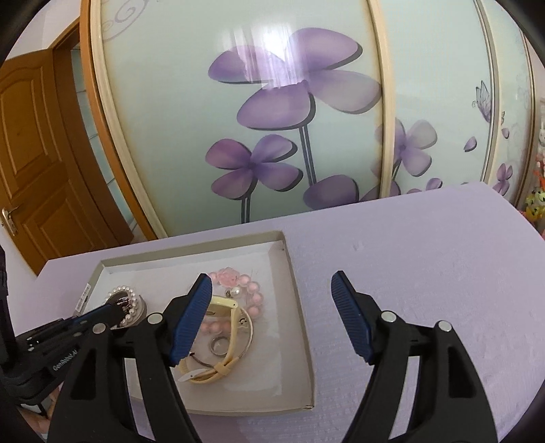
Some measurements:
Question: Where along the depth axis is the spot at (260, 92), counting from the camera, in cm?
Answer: 47.7 centimeters.

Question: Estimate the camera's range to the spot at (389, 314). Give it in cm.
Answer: 7.3 centimeters.

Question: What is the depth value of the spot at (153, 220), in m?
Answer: 0.662 meters.

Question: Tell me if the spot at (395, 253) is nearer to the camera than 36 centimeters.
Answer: Yes.

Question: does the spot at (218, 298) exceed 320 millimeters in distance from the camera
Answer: No.

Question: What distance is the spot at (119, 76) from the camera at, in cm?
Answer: 37.5 centimeters.

